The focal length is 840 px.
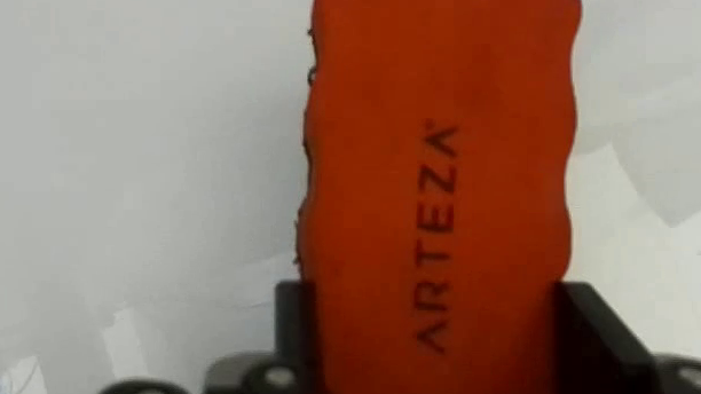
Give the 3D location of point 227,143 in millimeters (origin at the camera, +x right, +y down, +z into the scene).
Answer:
(-37, -16, 248)

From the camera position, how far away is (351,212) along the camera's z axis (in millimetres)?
164

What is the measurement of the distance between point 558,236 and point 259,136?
0.358 ft

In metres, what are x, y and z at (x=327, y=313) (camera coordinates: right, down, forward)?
(-0.005, 0.022, 0.160)

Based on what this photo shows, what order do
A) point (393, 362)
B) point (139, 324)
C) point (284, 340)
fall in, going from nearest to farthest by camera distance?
point (284, 340)
point (393, 362)
point (139, 324)

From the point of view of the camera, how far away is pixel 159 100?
251 millimetres

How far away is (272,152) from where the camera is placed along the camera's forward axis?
24.9 cm

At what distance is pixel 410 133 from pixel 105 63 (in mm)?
123

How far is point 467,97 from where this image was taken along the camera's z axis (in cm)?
17.1

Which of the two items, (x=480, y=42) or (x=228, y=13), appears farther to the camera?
(x=228, y=13)

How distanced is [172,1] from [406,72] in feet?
0.380

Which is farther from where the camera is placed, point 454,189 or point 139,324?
point 139,324

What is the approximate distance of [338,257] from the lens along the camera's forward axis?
0.531 feet

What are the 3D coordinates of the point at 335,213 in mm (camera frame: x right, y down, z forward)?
(-3, 3, 163)

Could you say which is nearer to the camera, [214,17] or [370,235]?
[370,235]

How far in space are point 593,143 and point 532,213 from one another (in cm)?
9.4

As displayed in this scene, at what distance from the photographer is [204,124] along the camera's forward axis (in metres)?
0.249

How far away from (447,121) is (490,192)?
1.6 cm

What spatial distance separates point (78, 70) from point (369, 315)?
138 mm

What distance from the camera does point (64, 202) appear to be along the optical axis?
24.0cm

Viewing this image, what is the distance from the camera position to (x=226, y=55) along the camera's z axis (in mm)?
256

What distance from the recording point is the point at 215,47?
0.256m

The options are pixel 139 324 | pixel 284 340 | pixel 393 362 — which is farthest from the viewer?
pixel 139 324
